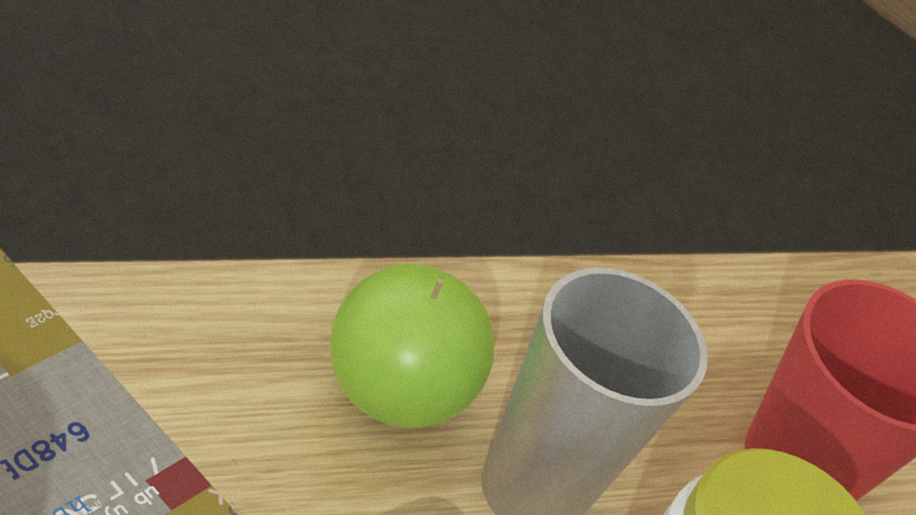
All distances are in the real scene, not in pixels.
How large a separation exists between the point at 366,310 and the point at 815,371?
191mm

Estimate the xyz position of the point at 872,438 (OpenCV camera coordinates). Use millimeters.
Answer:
(175, 76, 612)

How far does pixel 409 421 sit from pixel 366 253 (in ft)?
4.654

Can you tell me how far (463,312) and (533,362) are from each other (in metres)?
0.055

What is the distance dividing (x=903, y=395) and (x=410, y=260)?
23.9 centimetres

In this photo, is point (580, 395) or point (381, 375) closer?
point (580, 395)

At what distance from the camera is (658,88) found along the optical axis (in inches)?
97.85

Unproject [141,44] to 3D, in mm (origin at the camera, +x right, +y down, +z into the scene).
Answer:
(-473, -318, 2171)

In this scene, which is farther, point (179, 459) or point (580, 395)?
point (179, 459)

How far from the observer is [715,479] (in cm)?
51.2

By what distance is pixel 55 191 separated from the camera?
1.927 metres

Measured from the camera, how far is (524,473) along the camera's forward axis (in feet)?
1.929

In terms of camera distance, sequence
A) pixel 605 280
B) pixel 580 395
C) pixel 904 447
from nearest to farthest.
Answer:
pixel 580 395 → pixel 605 280 → pixel 904 447

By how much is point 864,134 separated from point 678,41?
369 mm

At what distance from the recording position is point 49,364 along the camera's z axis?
0.601 meters

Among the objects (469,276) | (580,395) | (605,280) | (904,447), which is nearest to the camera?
(580,395)

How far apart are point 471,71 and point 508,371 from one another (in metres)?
1.727

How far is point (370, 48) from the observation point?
2.326 m

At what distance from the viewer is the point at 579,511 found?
60.4cm

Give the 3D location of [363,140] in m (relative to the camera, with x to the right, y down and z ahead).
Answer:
(-0.142, -0.175, 2.174)

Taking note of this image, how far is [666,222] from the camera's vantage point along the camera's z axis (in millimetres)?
2255

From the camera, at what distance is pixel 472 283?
2.314 ft

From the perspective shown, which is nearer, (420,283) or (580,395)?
(580,395)
